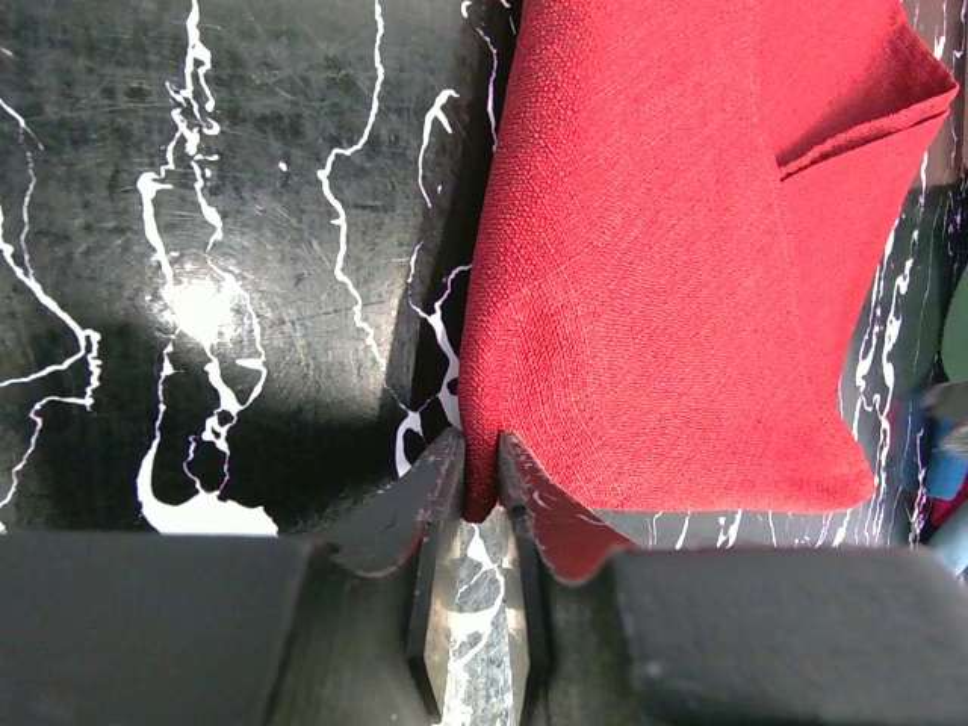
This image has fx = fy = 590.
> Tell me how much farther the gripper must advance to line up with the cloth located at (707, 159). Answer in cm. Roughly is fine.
9 centimeters
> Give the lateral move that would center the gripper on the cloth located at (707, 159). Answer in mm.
right 71 millimeters
